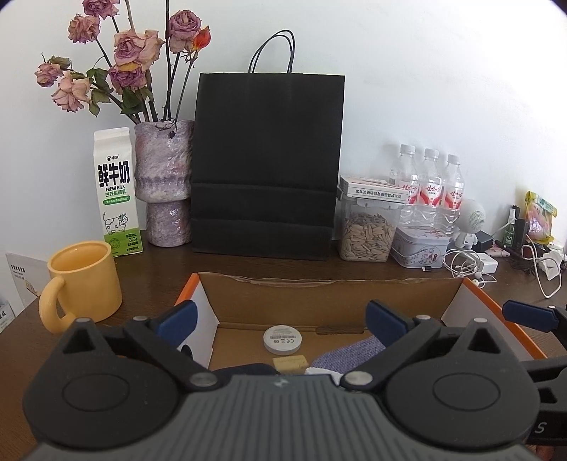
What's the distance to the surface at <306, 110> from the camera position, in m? about 0.397 m
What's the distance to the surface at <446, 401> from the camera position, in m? about 0.043 m
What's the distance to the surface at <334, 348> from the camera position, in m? about 0.268 m
